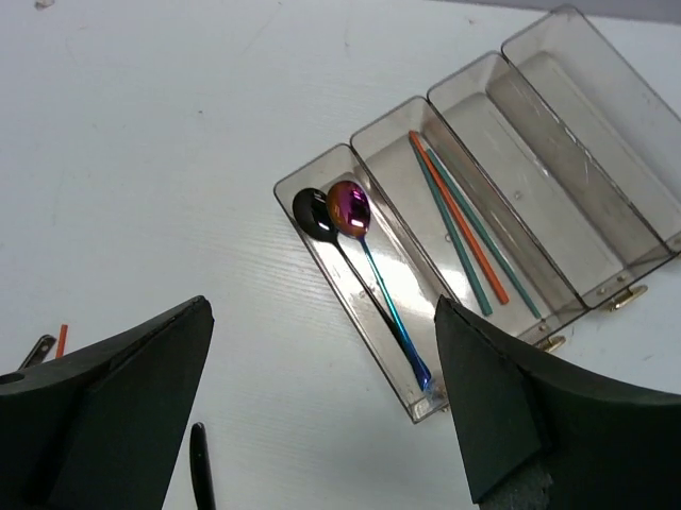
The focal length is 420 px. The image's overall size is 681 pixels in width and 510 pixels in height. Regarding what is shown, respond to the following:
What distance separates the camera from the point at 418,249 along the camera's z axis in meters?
0.396

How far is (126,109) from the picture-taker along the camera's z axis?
0.463 m

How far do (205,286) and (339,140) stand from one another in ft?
0.658

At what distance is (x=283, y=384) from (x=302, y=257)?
0.397 feet

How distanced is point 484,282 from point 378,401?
0.146 m

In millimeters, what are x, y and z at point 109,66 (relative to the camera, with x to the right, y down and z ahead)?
(-268, -226, 476)

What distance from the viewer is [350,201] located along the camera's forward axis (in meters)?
0.385

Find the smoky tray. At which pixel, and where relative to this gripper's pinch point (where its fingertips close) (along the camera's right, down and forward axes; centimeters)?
[580,175], offset (21.7, -9.2, 21.3)

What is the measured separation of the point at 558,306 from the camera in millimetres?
373

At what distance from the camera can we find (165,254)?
42.5cm

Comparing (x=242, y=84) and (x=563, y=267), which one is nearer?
(x=563, y=267)

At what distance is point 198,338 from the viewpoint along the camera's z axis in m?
0.135

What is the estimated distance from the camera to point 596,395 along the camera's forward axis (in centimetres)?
6.5

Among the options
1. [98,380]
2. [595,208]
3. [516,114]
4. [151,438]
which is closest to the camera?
[98,380]

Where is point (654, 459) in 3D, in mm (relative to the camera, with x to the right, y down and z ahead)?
(39, 25, 51)

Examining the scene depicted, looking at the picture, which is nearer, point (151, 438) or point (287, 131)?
point (151, 438)

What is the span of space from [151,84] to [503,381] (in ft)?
1.655

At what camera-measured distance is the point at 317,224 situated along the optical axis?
39.5 cm

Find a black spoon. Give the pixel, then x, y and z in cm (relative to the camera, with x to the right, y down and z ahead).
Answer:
(313, 213), at (-2.6, -4.6, 39.3)

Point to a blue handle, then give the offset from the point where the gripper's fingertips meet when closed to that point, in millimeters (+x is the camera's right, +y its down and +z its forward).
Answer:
(372, 260), offset (37, -17, 247)
